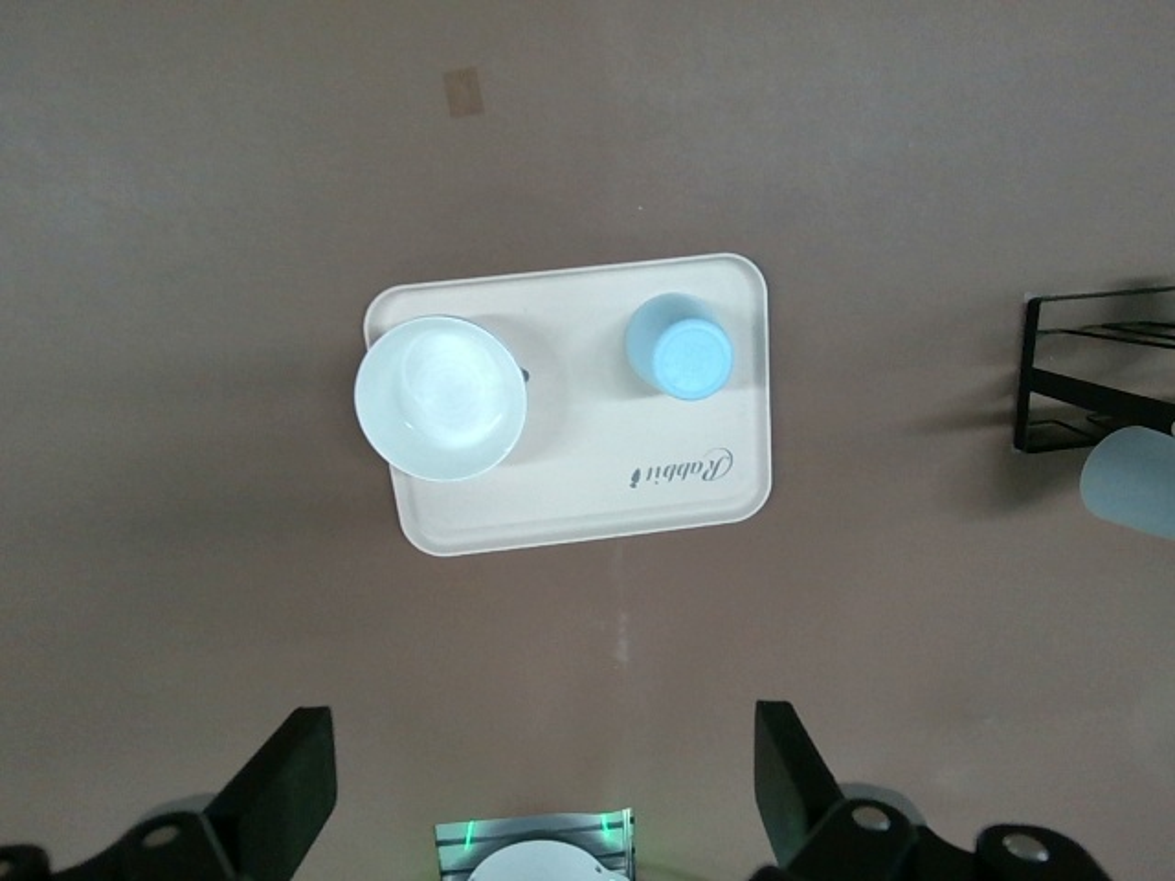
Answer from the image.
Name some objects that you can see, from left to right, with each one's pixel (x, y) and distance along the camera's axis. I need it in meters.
- white bowl: [437, 397]; 0.541 m
- white rectangular tray: [597, 454]; 0.581 m
- light blue cup: [674, 342]; 0.472 m
- black metal rack: [1106, 410]; 0.499 m
- light blue cup: [1128, 479]; 0.498 m

